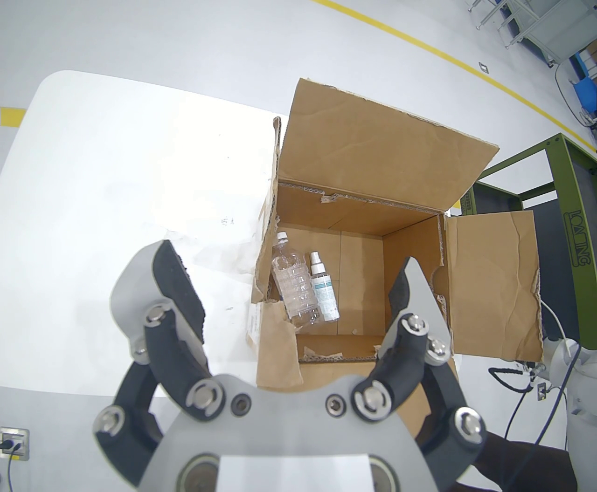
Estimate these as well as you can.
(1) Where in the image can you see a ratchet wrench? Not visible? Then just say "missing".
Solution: missing
(2) Check: the spray bottle nearer than 670 millimeters to camera? Not visible? Then just say "missing".
Solution: Yes.
